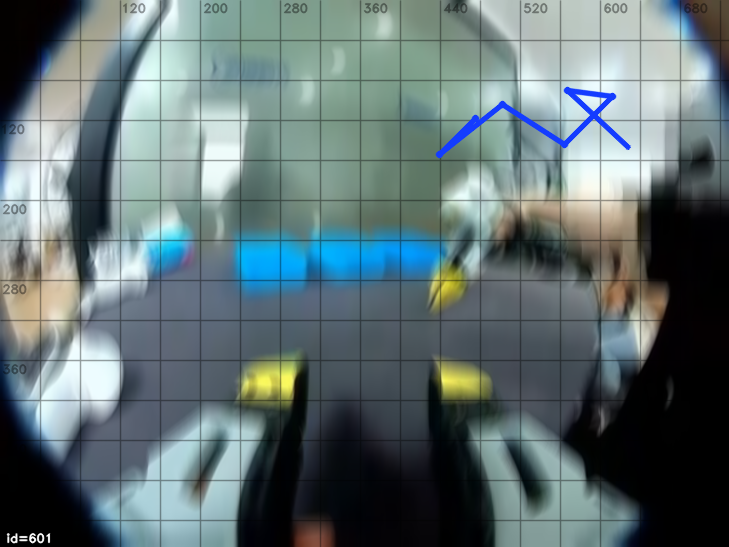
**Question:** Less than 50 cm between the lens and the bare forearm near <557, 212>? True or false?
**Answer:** True

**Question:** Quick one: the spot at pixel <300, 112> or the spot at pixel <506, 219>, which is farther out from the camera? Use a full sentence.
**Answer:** Depth comparison of the spot at pixel <506, 219> and the spot at pixel <300, 112>: the farther is the spot at pixel <300, 112>.

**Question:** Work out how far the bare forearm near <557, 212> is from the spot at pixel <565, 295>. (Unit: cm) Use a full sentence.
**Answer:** The bare forearm near <557, 212> and the spot at pixel <565, 295> sit about 25.6 cm from each other.

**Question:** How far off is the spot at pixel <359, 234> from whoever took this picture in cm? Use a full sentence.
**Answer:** The camera is separated from the spot at pixel <359, 234> by 79.7 cm.

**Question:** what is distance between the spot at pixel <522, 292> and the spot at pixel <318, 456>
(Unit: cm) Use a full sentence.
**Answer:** The spot at pixel <522, 292> and the spot at pixel <318, 456> sit about 48.4 cm from each other.

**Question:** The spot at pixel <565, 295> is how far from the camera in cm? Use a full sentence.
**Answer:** Looking through the camera, the spot at pixel <565, 295> is about 42.1 cm away.

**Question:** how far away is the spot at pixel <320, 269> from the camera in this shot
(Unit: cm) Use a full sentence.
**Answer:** From the viewpoint of this photo, the spot at pixel <320, 269> is 49.3 cm away.

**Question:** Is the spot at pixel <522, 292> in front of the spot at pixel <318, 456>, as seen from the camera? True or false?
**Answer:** False

